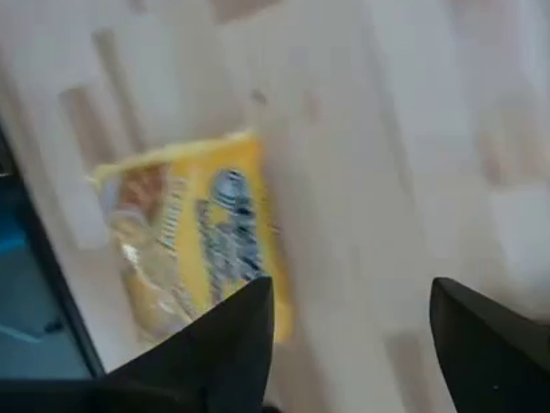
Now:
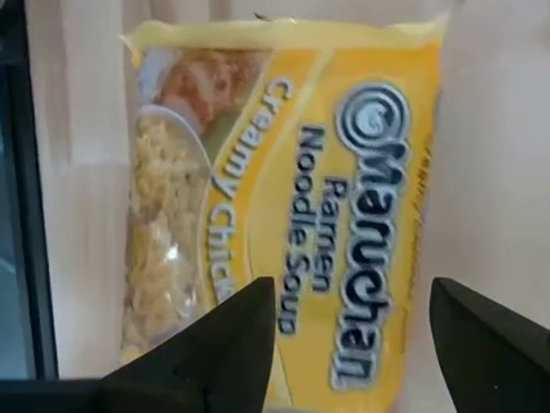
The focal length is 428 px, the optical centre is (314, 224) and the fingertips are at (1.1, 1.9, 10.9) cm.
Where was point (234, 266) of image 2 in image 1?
[186, 283]
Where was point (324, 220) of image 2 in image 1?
[223, 246]
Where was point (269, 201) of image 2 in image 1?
[192, 245]
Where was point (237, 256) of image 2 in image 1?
[185, 277]
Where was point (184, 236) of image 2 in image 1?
[155, 275]
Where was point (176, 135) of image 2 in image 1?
[134, 225]
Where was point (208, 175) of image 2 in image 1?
[157, 240]
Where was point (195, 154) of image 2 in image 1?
[147, 231]
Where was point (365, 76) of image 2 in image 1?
[219, 166]
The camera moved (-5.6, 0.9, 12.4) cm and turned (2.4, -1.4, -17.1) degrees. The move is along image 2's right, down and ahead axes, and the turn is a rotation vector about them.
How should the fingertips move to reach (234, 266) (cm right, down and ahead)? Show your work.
Same point in image 1: (186, 283)
Lens distortion: small
With the camera's turn undone = (186, 283) rotated by (-2.4, 1.4, 17.1) degrees = (182, 262)
Disparity in x = 182 - 234 = -52 px
Pixels from centre = 182 - 314 = -132 px
Depth = (focal length × move right - pixels from centre × move ahead) / disparity = (428 × (-5.6) - (-132) × 12.4) / (-52) = (-2396.8 - (-1636.8)) / (-52) = -760 / (-52) = 14.6 cm
Right of the camera = (x - centre x) × depth / focal length = (234 - 314) × 14.6 / 428 = -2.7 cm
Down from the camera = (y - centre y) × depth / focal length = (266 - 224) × 14.6 / 428 = 1.4 cm
From the fingertips = (right, down, depth) - fingertips = (-2.7, 1.4, 14.6) - (1.1, 1.9, 10.9) = (-3.8, -0.5, 3.7) cm
Would closing now pinch that exact spot? no
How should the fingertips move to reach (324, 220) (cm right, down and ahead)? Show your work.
Same point in image 1: (223, 246)
Lens distortion: small
With the camera's turn undone = (223, 246) rotated by (-2.4, 1.4, 17.1) degrees = (229, 237)
Disparity in x = 229 - 324 = -95 px
Pixels from centre = 229 - 314 = -85 px
Depth = (focal length × move right - pixels from centre × move ahead) / disparity = (428 × (-5.6) - (-85) × 12.4) / (-95) = (-2396.8 - (-1054)) / (-95) = -1342.8 / (-95) = 14.1 cm
Right of the camera = (x - centre x) × depth / focal length = (324 - 314) × 14.1 / 428 = 0.3 cm
Down from the camera = (y - centre y) × depth / focal length = (220 - 224) × 14.1 / 428 = -0.1 cm
From the fingertips = (right, down, depth) - fingertips = (0.3, -0.1, 14.1) - (1.1, 1.9, 10.9) = (-0.8, -2.0, 3.2) cm
Would closing now pinch that exact spot? no
